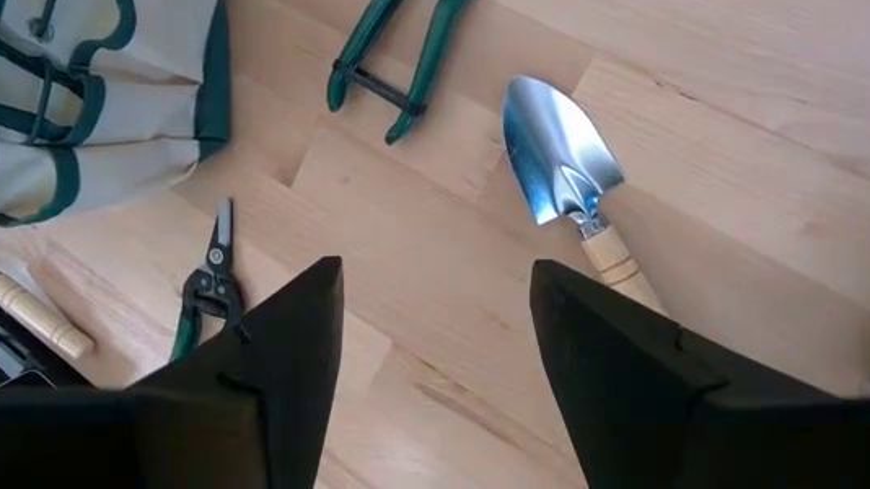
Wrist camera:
In a horizontally flipped print of this photo, which half, left or right, should you tell a friend to check for the wooden handle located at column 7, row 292?
=> right
With two side-by-side cameras at this spot, which would have the bigger pixel offset between views: the wooden-handled trowel or the wooden handle?
=> the wooden-handled trowel
If I exchange the positions of the wooden-handled trowel and the wooden handle, which way does the wooden-handled trowel travel in this photo, left or right?
=> left
From the camera's view, which side of the wooden-handled trowel, left or right, is nearer to the gripper?
=> left
Were the two exactly the same model, which would appear tinier in this gripper's view, the wooden-handled trowel or the wooden handle?
=> the wooden handle
